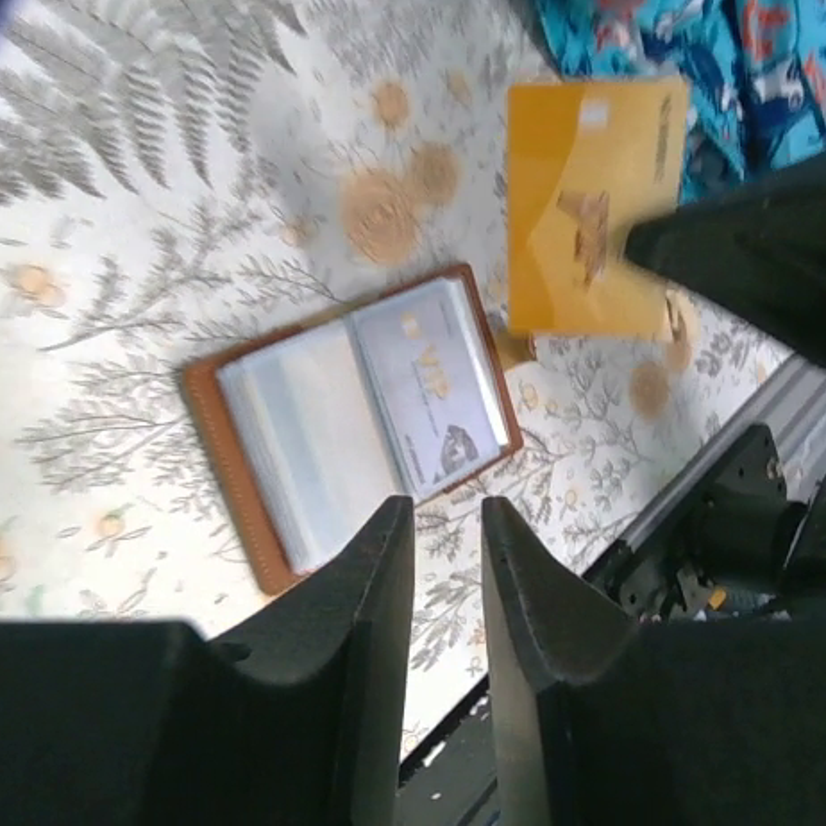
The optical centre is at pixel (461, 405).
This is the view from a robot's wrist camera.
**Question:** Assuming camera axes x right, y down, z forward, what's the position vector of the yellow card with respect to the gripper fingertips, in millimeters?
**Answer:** (44, -104, 87)

